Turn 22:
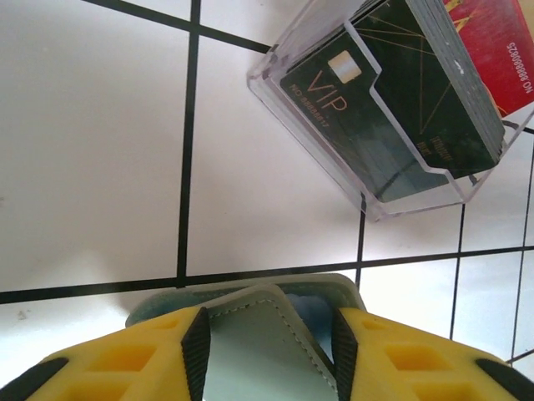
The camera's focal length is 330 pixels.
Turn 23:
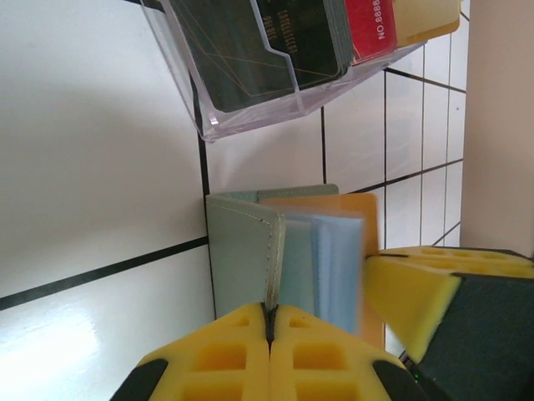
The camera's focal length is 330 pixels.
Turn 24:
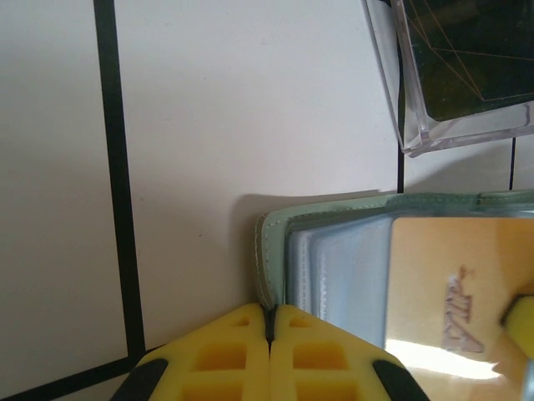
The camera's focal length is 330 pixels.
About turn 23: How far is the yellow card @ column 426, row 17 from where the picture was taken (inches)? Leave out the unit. 6.2
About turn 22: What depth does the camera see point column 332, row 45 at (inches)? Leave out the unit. 4.7
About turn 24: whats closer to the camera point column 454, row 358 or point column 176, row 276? point column 176, row 276
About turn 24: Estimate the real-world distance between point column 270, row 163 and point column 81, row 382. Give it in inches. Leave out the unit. 2.7
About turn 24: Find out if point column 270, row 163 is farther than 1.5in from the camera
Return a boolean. true
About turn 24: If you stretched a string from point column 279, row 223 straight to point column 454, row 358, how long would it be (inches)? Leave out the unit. 3.6
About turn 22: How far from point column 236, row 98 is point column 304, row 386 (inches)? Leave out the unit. 4.3
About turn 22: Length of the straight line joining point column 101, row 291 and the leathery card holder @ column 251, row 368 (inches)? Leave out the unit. 2.4
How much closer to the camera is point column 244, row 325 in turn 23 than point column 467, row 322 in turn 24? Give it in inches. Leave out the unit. 1.6
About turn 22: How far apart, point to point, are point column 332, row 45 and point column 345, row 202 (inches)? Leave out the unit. 3.2
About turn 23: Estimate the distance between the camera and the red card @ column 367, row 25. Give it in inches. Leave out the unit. 5.7
